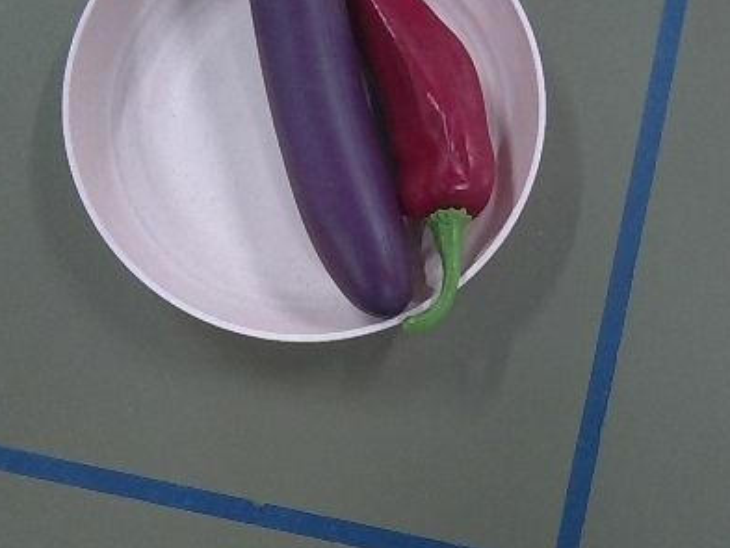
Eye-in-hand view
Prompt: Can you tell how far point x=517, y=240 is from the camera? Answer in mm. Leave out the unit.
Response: 382

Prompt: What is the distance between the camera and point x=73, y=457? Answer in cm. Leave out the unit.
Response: 37.3

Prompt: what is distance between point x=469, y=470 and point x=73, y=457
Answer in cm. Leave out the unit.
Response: 17.0

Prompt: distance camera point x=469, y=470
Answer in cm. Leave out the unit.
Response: 36.6

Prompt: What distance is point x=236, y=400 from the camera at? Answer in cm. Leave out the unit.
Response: 37.5

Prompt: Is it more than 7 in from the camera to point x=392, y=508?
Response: Yes.

